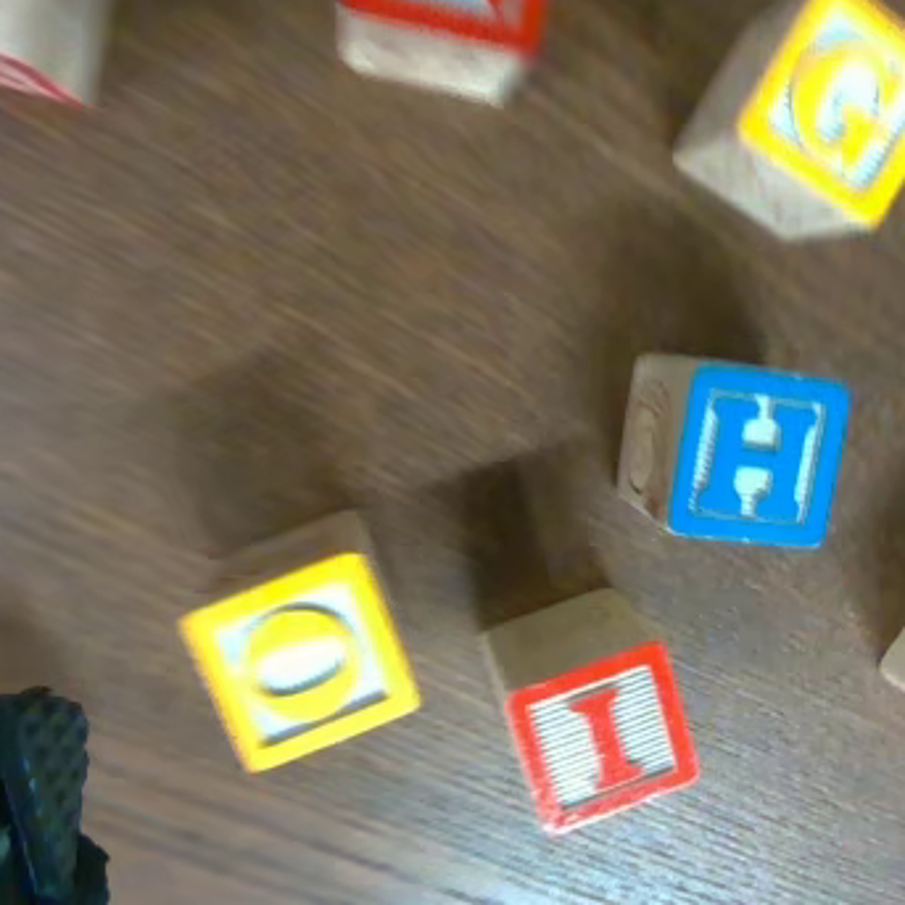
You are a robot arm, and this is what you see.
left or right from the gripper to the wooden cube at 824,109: Right
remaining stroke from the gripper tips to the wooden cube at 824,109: 82 millimeters
